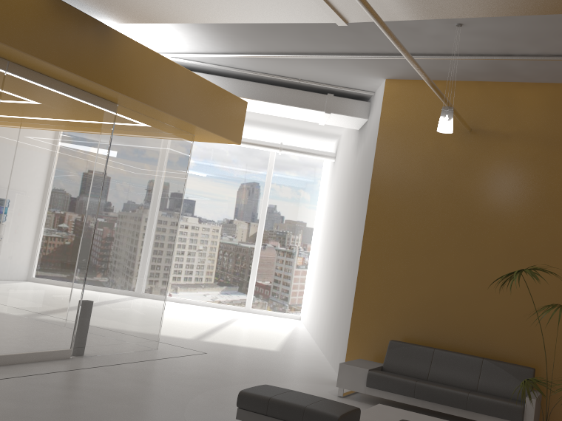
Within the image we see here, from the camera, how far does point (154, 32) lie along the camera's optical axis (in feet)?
30.6

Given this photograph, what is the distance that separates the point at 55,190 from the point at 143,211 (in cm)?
161

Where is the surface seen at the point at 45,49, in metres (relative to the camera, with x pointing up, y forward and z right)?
(1.68, 6.91, -2.44)

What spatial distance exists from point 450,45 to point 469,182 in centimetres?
204

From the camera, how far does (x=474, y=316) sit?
871 centimetres

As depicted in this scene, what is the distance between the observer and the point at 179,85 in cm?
891

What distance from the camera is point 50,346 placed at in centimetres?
813

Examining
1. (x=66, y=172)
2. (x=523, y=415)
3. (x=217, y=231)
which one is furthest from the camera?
(x=217, y=231)

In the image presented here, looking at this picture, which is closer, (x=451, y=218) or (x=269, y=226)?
(x=451, y=218)

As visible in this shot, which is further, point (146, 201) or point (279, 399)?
point (146, 201)

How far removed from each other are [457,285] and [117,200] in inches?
186

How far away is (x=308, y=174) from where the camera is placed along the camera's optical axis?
17.7 m

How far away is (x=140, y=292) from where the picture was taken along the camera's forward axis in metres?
9.48

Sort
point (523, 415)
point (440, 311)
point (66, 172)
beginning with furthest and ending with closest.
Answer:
point (440, 311) > point (66, 172) > point (523, 415)

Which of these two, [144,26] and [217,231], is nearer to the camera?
[144,26]

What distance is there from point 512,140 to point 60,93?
19.1 feet

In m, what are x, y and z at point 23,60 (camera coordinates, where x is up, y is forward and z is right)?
(1.58, 7.03, -2.71)

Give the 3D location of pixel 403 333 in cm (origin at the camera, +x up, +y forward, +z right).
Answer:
(-172, 912, 171)

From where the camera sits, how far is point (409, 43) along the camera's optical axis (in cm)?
804

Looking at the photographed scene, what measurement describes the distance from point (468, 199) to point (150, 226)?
4.50m

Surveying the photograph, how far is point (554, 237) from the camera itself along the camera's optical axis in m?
8.36

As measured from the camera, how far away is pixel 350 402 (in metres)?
8.17

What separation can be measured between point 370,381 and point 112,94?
4.74 meters
